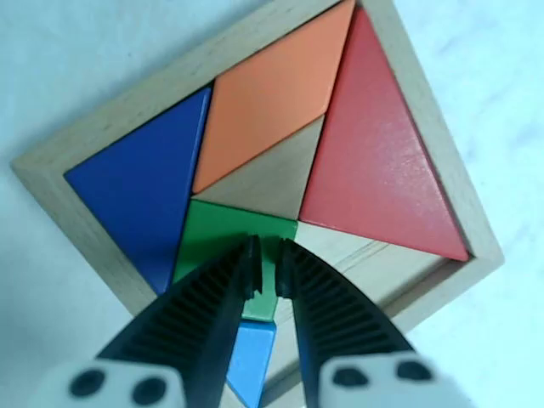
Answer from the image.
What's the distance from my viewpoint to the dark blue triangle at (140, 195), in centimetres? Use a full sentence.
The camera sees the dark blue triangle at (140, 195) at a depth of 11.4 centimeters.

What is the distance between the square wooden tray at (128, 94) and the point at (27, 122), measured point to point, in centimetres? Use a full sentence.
In the real scene, the square wooden tray at (128, 94) and the point at (27, 122) are separated by 3.2 centimeters, point to point.

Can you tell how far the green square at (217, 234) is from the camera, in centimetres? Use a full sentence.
The range from the camera to the green square at (217, 234) is 12.0 centimeters.

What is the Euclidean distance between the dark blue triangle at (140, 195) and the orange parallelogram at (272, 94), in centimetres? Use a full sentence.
The direct distance between the dark blue triangle at (140, 195) and the orange parallelogram at (272, 94) works out to 5.0 centimeters.

